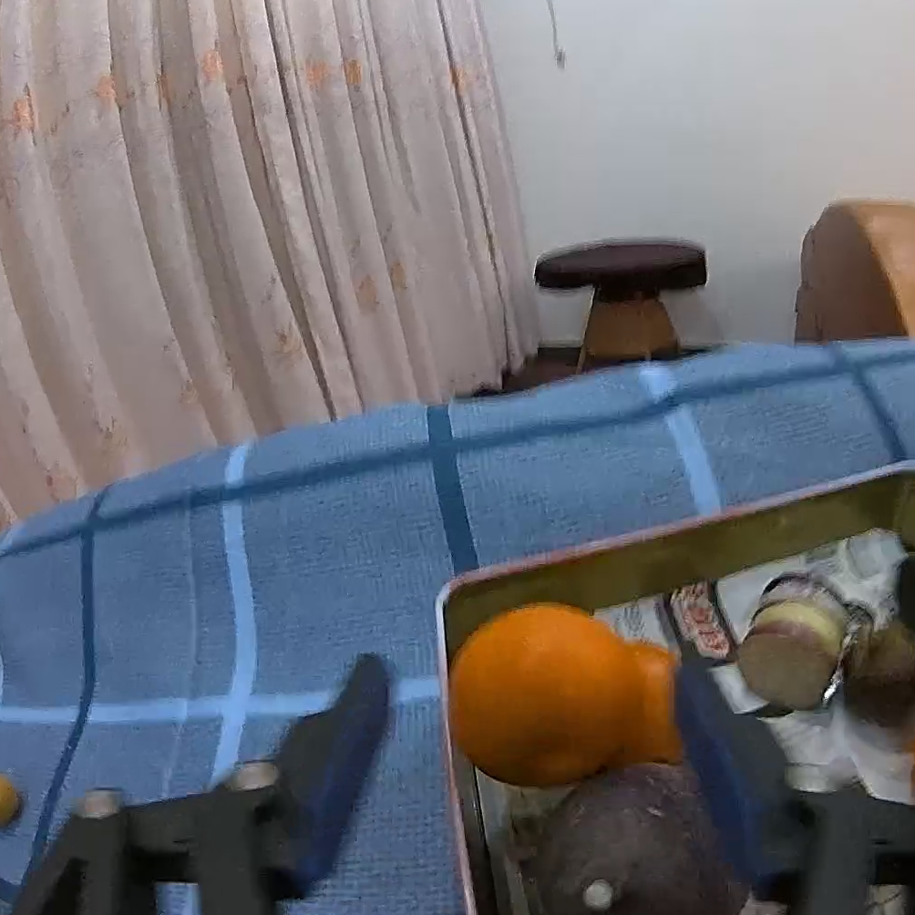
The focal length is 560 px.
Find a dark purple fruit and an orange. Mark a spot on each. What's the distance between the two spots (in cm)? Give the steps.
Dark purple fruit: pixel (636, 882), depth ≈ 9.4 cm
Orange: pixel (545, 684), depth ≈ 12.4 cm
Offset in the image plane ≈ 3.9 cm
Depth offset = 12.4 − 9.4 = 3.0 cm
Straight-line distance = √(offset in the image plane² + depth offset²) = √(3.9² + 3.0²) = 4.9 cm
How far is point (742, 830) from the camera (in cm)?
6.9
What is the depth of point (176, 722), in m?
0.194
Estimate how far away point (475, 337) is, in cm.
206.4
